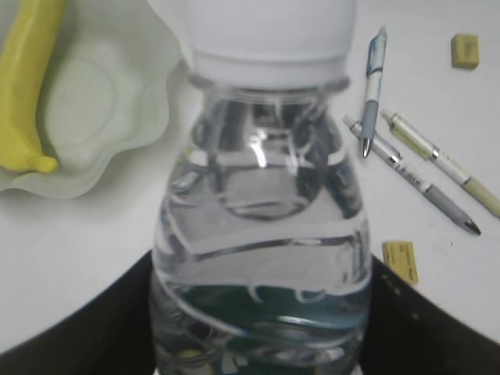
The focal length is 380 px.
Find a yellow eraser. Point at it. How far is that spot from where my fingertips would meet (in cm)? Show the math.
Where the fingertips would meet: pixel (257, 273), depth ≈ 12.0 cm
Yellow eraser: pixel (464, 43), depth ≈ 37.4 cm
Forward = object depth − fingertip depth = 37.4 − 12.0 = 25.4 cm
Right of the fingertips ≈ 20.4 cm
Down from the fingertips ≈ -15.7 cm
Distance = √(forward² + right² + down²) = √(25.4² + 20.4² + (-15.7)²) = 36.2 cm
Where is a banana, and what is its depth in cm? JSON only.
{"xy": [28, 46], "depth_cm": 31.7}
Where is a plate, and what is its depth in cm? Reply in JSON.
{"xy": [103, 105], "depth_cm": 34.7}
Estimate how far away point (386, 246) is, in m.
0.31
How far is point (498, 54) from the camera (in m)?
0.39
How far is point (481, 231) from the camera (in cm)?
32.6
